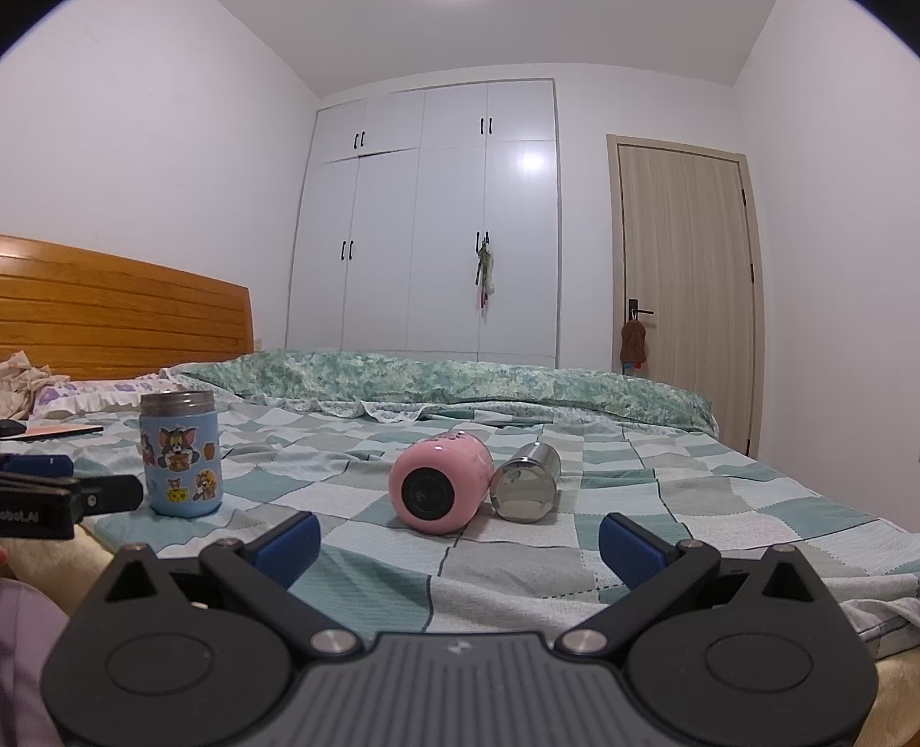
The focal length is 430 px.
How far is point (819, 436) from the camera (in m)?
1.424
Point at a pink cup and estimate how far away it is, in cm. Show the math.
Location: (439, 481)
Endpoints: (397, 459), (481, 501)
Size in the image = sqrt((481 - 397)**2 + (501 - 459)**2) = 94 px
Real size ~ 7.8 cm
Distance from the camera = focal length * real size / size in the image = 430 * 7.8 / 94 = 35.7 cm
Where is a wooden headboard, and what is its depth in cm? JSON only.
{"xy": [126, 333], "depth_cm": 131.4}
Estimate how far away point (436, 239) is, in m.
2.345
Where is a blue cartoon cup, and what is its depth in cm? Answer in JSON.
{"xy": [180, 450], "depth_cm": 31.5}
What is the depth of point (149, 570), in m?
0.065
